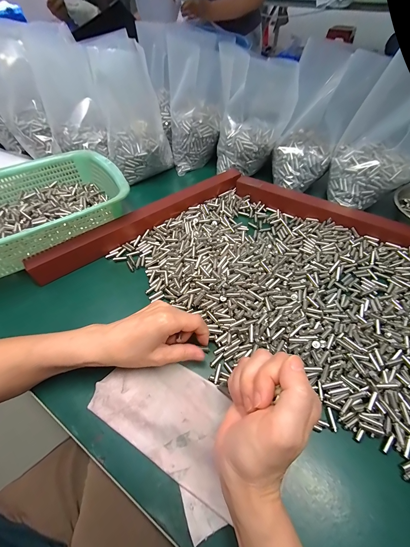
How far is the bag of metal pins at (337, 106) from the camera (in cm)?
41.3
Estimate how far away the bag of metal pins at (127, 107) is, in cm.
49.4
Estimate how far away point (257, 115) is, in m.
0.415
